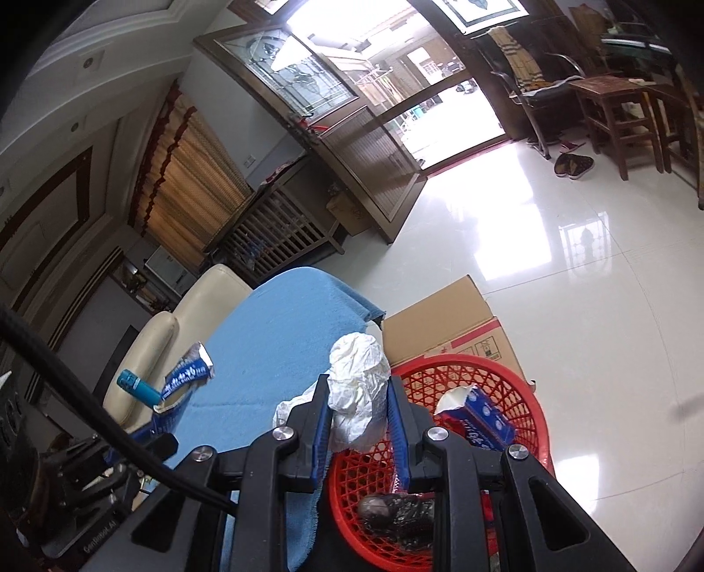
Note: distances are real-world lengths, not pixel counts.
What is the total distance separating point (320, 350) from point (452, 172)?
87.95 inches

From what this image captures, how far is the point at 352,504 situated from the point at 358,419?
233 millimetres

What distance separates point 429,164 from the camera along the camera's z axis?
2.232 m

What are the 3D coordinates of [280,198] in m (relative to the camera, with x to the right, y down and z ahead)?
(-0.614, -0.908, 1.996)

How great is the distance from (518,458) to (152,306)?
5.390 metres

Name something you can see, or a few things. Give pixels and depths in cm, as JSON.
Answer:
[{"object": "cardboard box", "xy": [445, 320], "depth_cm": 49.0}, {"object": "crumpled white paper wad", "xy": [358, 387], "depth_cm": 10.2}]

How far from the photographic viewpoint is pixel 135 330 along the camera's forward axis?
343.7 cm

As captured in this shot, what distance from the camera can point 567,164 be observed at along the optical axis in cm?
101.7

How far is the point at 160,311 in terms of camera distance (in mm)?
4023

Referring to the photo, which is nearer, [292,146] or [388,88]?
[388,88]

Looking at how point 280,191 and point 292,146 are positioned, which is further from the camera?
point 292,146

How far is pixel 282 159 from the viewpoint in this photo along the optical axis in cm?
237.1

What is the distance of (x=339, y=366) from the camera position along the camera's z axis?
110mm

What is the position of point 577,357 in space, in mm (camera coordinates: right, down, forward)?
(659, 142, 599)

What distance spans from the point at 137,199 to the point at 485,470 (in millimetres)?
5112

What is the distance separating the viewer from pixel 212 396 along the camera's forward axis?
547 mm

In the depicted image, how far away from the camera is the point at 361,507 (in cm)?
22.9

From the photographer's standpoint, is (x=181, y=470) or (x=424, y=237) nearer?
(x=181, y=470)
